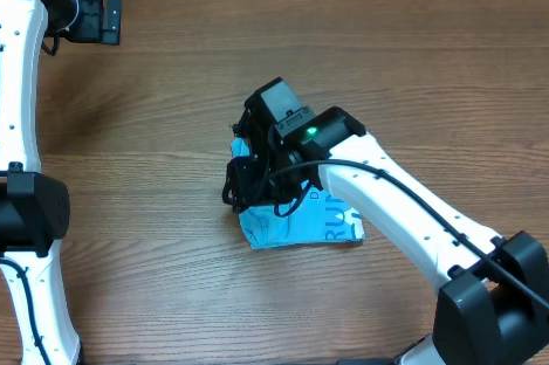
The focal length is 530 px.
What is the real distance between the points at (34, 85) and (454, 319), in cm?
44.6
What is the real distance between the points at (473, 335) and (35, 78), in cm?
46.7
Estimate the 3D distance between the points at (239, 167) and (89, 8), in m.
0.29
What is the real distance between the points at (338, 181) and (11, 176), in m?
0.32
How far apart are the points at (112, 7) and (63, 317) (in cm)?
41.2
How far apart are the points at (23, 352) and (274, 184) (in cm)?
37.3
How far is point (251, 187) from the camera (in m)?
0.72
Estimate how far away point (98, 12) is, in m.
0.70
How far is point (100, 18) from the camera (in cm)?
70.4
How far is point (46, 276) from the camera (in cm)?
59.3
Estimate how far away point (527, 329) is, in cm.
45.3
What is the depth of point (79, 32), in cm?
70.7
